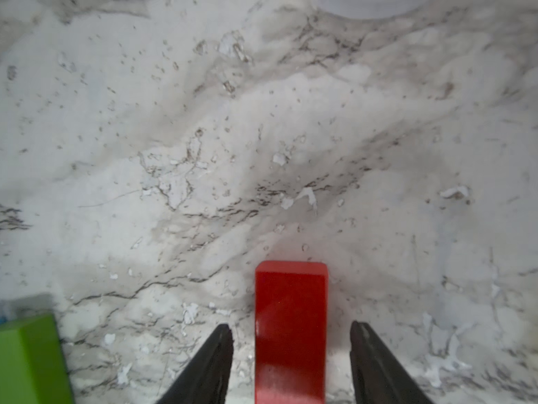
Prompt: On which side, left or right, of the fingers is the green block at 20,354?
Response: left

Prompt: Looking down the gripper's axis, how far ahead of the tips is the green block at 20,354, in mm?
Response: around 6 millimetres

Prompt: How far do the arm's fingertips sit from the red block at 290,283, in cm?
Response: around 2.2 centimetres

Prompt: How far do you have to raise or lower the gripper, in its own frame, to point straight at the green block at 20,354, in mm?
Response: down 20 millimetres

